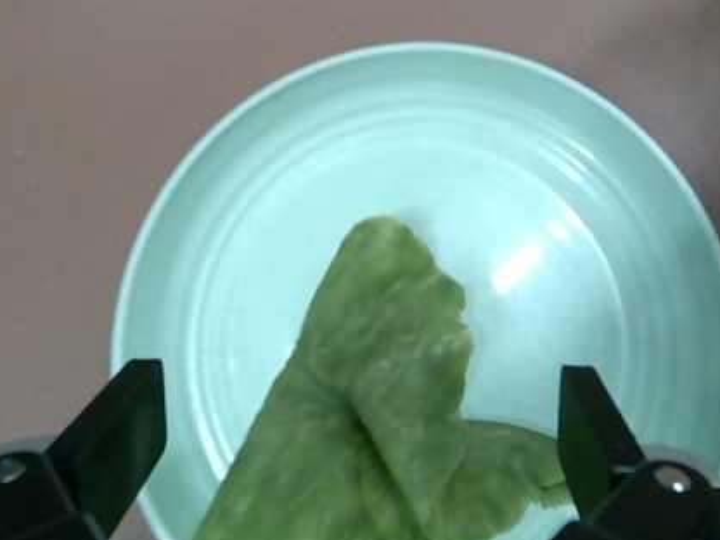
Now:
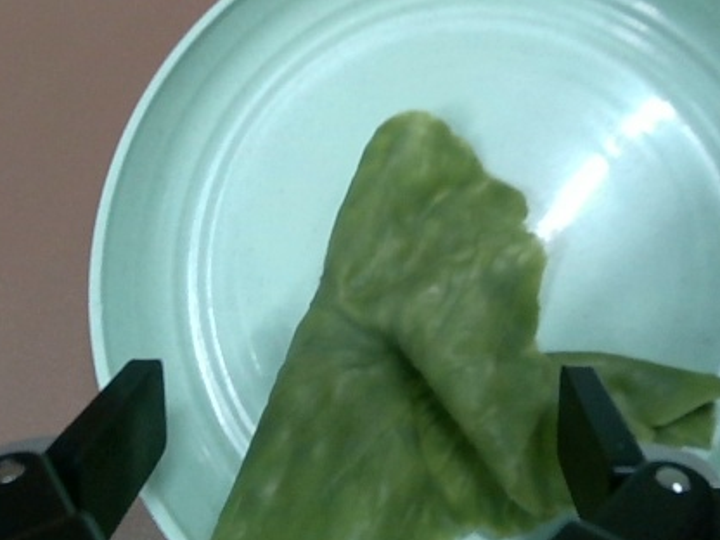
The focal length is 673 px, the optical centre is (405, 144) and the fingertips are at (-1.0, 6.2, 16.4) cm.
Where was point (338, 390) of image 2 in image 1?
[301, 434]
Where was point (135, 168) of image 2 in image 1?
[159, 237]
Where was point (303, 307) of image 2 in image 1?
[280, 364]
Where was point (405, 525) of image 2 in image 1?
out of view
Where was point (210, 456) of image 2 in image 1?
[195, 477]
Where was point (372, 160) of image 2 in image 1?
[348, 250]
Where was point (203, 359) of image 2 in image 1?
[196, 395]
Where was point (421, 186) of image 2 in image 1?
[383, 277]
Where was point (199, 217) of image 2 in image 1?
[204, 278]
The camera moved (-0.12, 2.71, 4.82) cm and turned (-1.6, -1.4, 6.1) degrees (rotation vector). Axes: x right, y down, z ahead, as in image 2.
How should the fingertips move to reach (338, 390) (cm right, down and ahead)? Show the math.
In image 1: (301, 434)
Lens distortion: small
With the camera's turn undone = (301, 434) rotated by (1.6, 1.4, -6.1) degrees = (349, 420)
Disparity in y = 420 - 390 = 30 px
Pixels from centre = 420 - 144 = 276 px
Depth = (focal length * move down - pixels from centre * move ahead) / disparity = (673 * 2.71 - 276 * 4.82) / 30 = (1823.83 - 1330.32) / 30 = 493.51 / 30 = 16.5 cm
Right of the camera = (x - centre x) * depth / focal length = (338 - 405) * 16.5 / 673 = -1.6 cm
Down from the camera = (y - centre y) * depth / focal length = (390 - 144) * 16.5 / 673 = 6.0 cm
Offset = (right, down, depth) - fingertips = (-1.6, 6.0, 16.5) - (-1.0, 6.2, 16.4) = (-0.6, -0.2, 0.1) cm
Between the fingers? yes
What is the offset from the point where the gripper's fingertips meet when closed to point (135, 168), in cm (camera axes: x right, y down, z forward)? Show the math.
In image 1: (159, 237)
Lens distortion: small
With the camera's turn undone = (159, 237) rotated by (1.6, 1.4, -6.1) degrees = (188, 242)
Disparity in y = 242 - 168 = 74 px
Pixels from centre = 242 - 144 = 98 px
Depth = (focal length * move down - pixels from centre * move ahead) / disparity = (673 * 2.71 - 98 * 4.82) / 74 = (1823.83 - 472.36) / 74 = 1351.47 / 74 = 18.3 cm
Right of the camera = (x - centre x) * depth / focal length = (135 - 405) * 18.3 / 673 = -7.3 cm
Down from the camera = (y - centre y) * depth / focal length = (168 - 144) * 18.3 / 673 = 0.7 cm
Offset = (right, down, depth) - fingertips = (-7.3, 0.7, 18.3) - (-1.0, 6.2, 16.4) = (-6.3, -5.5, 1.9) cm
Between the fingers? no
